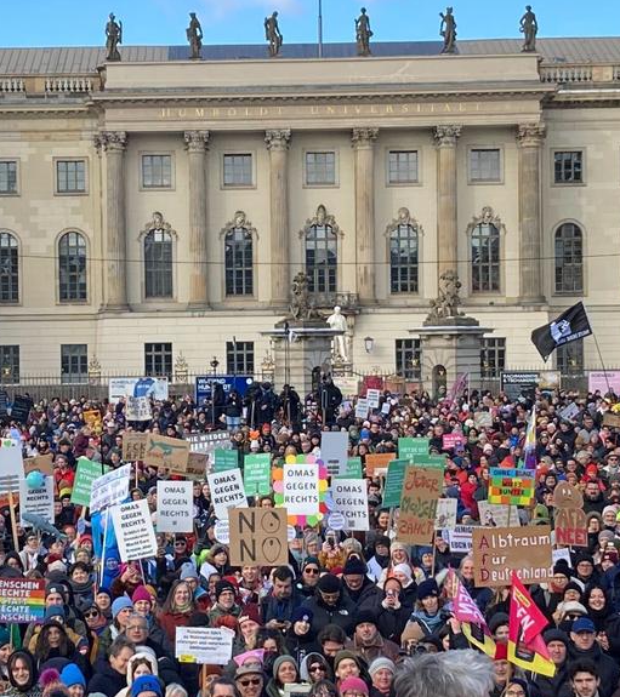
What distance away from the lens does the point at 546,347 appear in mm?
39426

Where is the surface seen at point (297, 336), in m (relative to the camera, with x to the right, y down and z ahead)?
(-0.33, -0.32, 43.33)

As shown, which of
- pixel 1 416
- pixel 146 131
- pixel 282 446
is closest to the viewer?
pixel 282 446

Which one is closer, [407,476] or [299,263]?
[407,476]

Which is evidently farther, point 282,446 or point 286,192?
point 286,192

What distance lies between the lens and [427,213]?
64930 millimetres

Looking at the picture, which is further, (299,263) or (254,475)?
(299,263)

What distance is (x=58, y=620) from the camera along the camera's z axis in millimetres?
13243

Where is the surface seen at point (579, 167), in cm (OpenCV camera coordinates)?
(1104, -742, 6718)

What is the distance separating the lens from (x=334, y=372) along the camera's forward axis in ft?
162

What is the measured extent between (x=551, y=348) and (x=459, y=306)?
23.1 meters

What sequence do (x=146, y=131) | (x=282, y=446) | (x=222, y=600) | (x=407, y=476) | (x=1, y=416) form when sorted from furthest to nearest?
(x=146, y=131), (x=1, y=416), (x=282, y=446), (x=407, y=476), (x=222, y=600)

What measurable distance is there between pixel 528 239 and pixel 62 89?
19.8 meters

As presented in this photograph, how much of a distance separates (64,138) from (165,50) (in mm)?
11712

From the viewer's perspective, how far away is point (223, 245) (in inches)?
2543

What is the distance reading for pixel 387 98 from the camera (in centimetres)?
6328

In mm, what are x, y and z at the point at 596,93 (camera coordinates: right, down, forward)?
(11548, -10297, 66185)

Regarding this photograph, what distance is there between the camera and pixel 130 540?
15800 mm

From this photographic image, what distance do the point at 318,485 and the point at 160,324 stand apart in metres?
45.8

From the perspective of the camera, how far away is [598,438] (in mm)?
30920

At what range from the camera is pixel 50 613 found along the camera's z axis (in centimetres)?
1388

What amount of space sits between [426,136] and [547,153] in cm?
555

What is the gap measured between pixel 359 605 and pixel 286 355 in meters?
29.7
